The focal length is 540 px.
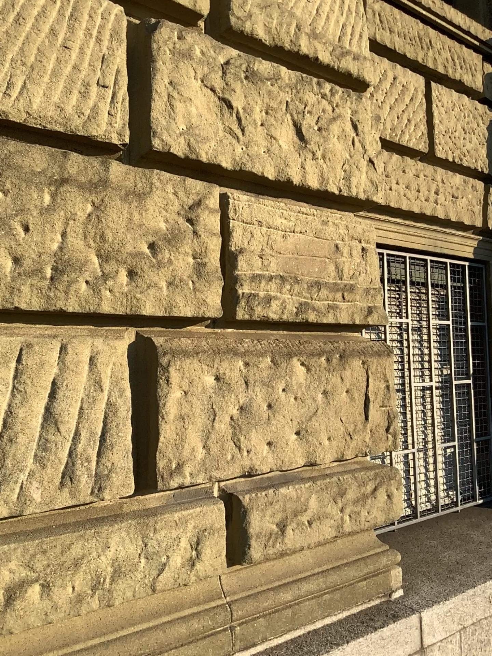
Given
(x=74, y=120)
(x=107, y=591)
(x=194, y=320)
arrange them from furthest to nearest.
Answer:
(x=194, y=320) > (x=74, y=120) > (x=107, y=591)

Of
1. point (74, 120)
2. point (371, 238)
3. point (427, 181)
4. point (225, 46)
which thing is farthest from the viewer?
point (427, 181)

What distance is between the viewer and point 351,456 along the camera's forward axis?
6.75 ft

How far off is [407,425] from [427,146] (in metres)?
1.63

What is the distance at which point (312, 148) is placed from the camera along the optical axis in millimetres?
2061

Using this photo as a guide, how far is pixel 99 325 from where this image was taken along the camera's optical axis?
158 cm

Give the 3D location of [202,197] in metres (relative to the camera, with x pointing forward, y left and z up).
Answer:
(1.76, 0.14, 0.40)

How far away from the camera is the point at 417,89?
121 inches

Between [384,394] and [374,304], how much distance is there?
1.18ft

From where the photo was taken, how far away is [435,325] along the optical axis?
3.29m

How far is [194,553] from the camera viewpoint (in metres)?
1.60

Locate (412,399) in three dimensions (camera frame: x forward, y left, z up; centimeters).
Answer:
(322, -99, -47)

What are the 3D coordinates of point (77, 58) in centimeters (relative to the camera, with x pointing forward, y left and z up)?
(156, 48, 75)

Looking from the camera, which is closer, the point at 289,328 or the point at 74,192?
the point at 74,192

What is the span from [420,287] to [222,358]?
185cm

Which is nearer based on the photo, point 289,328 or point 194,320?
point 194,320

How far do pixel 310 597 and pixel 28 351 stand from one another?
128cm

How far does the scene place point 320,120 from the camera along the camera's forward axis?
210 centimetres

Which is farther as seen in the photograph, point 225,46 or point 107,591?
point 225,46

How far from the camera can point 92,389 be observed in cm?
149

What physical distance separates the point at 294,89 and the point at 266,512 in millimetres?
1510

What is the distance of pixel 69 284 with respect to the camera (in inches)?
57.4

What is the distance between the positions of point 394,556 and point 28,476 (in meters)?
1.52
